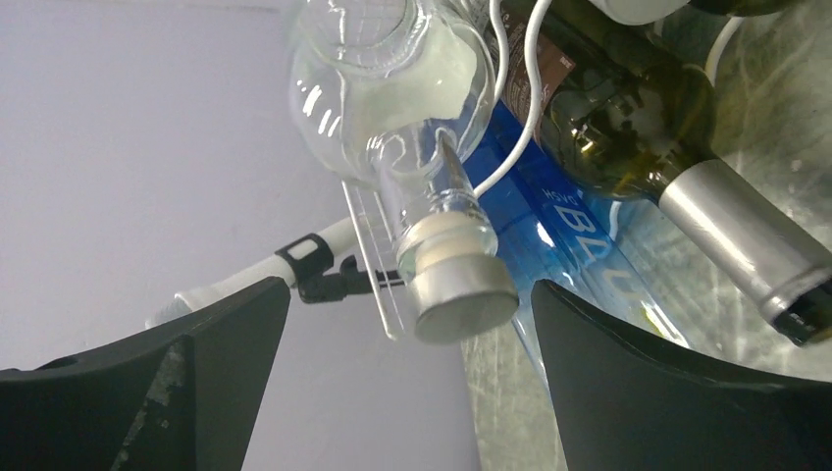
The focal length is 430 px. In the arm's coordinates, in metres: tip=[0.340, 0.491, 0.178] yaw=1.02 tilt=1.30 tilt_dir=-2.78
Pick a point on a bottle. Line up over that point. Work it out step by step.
Bottle: pixel (625, 128)
Going straight down, the gripper lands at: (743, 244)
Gap right in the image ≈ -0.017 m
Gap up in the image ≈ 0.054 m
Image right, in the arm's axes = (cos(yaw), sin(yaw)) = (cos(1.02), sin(1.02)) = (0.523, 0.852)
Image up, in the arm's axes = (-sin(yaw), cos(yaw)) = (-0.852, 0.523)
Move = gap right * image right + gap up * image up = -0.017 * (0.523, 0.852) + 0.054 * (-0.852, 0.523) = (-0.055, 0.014) m
Target = tip + move = (0.340, 0.491) + (-0.055, 0.014) = (0.285, 0.505) m
Length of the move = sqrt((-0.055)^2 + 0.014^2) = 0.057 m
Lined up to begin with (within 0.02 m)? 0.057 >= 0.02, so no
